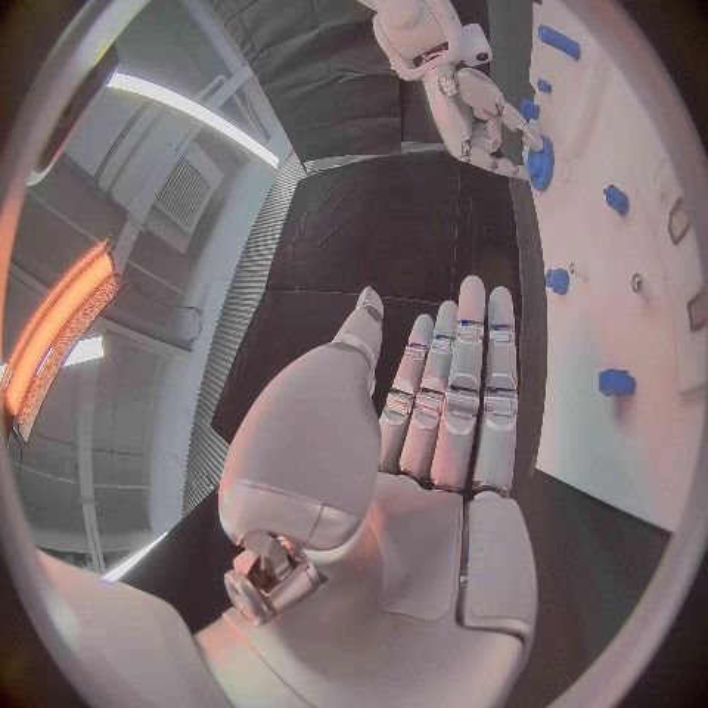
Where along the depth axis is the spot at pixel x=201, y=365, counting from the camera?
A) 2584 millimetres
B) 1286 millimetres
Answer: B
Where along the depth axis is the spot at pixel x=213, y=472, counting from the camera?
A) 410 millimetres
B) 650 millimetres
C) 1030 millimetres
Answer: C
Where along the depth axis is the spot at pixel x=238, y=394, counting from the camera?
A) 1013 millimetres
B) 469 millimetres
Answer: A
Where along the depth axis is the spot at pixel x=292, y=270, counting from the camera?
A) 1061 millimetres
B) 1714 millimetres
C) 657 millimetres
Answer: A
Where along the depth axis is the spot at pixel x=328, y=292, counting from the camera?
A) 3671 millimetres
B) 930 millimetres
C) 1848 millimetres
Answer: B
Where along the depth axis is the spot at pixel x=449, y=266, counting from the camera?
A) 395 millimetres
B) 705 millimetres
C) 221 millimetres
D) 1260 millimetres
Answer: B
